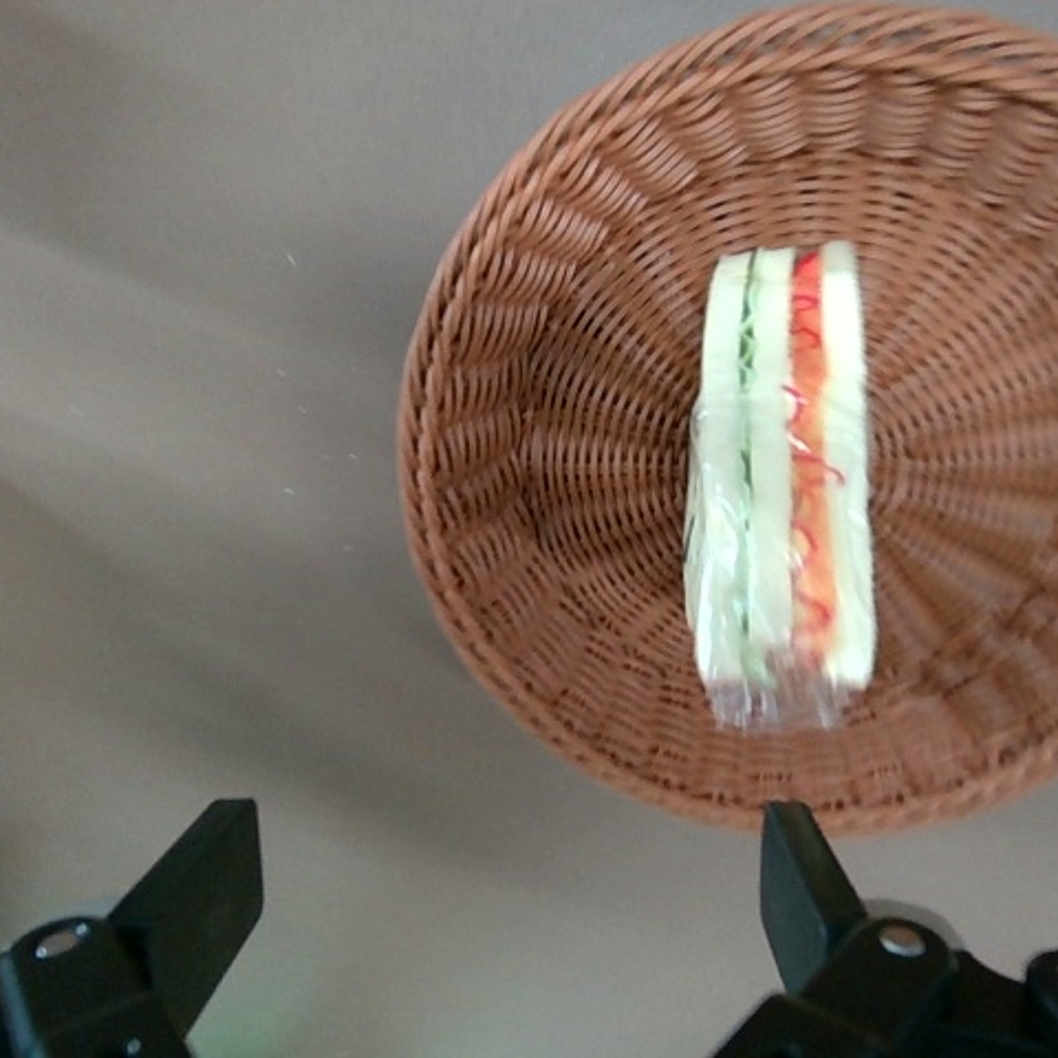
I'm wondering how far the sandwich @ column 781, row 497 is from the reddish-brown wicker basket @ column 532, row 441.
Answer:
12.6 cm
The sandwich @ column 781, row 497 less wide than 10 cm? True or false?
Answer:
true
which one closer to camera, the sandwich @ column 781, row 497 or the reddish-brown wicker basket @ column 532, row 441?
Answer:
the sandwich
